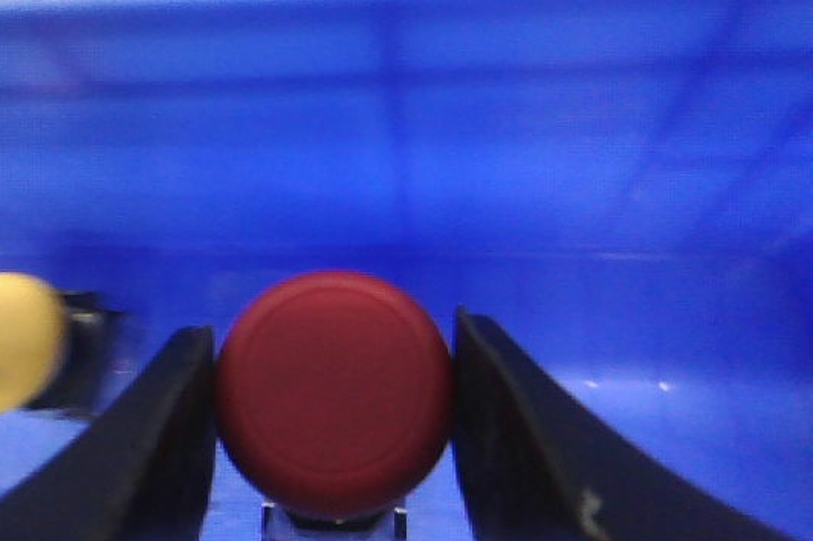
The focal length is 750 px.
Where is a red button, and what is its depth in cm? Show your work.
Position in the image: (335, 385)
Opposite edges: (333, 271), (333, 520)
Span in the image = 520 − 271 = 249 px
Real span ≈ 3.3 cm
Distance = focal length × real span / span in the image = 750 × 3.3 / 249 = 9.9 cm
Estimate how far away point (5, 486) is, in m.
0.256
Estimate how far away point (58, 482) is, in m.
0.075
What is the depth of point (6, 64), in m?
0.162
